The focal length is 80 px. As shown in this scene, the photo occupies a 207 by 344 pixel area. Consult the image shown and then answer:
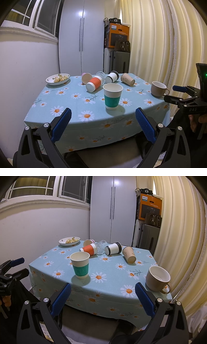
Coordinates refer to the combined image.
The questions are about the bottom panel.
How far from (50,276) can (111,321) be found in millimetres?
525

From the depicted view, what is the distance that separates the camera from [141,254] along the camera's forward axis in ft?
1.77

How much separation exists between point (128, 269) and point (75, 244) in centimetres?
48.6

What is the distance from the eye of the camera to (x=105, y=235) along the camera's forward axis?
1.74m

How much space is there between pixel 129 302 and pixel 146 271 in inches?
7.71

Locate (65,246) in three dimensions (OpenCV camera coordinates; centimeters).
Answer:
(-31.2, -13.1, 60.4)

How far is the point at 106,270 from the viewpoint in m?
0.36

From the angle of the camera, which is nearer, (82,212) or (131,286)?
(131,286)

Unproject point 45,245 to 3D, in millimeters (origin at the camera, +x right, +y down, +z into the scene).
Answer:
(-648, -194, 726)

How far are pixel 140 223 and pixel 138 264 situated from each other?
47.38 inches

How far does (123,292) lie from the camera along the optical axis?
255 mm

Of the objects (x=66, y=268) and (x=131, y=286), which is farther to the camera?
(x=66, y=268)

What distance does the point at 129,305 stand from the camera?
0.24m

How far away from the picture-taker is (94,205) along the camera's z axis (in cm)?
142.5

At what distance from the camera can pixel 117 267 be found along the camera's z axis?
0.38 metres

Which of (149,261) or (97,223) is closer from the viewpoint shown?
(149,261)

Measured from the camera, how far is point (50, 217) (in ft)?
2.16
